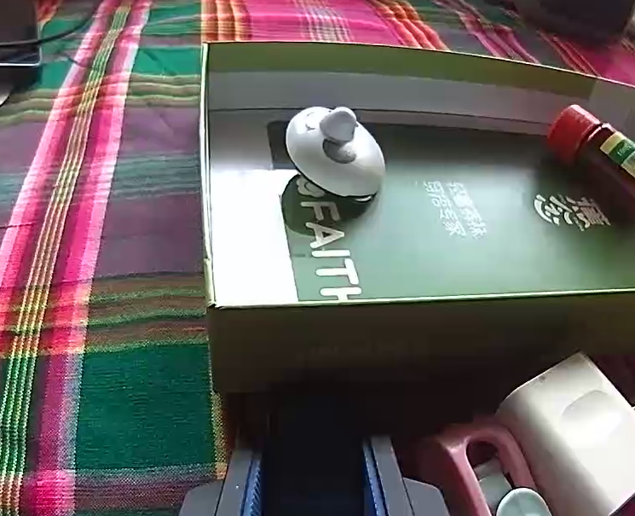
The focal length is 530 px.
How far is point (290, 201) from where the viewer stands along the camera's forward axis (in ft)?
0.62

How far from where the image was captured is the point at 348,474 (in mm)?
113

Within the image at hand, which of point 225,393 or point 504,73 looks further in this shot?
point 504,73

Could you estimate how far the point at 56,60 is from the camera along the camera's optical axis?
26.4cm

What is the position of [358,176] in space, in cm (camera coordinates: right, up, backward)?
(1.5, 2.9, -18.6)

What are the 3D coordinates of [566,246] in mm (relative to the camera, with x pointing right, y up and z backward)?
(100, 6, -195)

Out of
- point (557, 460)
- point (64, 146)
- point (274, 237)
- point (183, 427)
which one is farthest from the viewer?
point (64, 146)

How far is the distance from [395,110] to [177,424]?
17.5 cm

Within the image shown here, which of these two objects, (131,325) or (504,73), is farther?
(504,73)

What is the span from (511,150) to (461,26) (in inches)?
7.09

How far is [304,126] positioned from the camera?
18.8cm

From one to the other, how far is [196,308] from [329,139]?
7.7cm

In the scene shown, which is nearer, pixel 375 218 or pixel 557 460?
pixel 557 460

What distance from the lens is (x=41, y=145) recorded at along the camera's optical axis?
206mm

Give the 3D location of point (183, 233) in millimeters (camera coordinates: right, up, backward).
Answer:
(-46, 9, -176)

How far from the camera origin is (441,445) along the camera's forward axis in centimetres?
11.3

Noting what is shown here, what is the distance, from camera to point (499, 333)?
133 millimetres

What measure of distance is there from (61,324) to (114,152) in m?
0.09

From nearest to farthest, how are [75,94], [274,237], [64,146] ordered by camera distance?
1. [274,237]
2. [64,146]
3. [75,94]

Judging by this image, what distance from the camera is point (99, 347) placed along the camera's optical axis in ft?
0.46

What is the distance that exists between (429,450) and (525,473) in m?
0.02

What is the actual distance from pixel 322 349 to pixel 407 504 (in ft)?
0.15

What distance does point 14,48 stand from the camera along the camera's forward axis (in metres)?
0.24
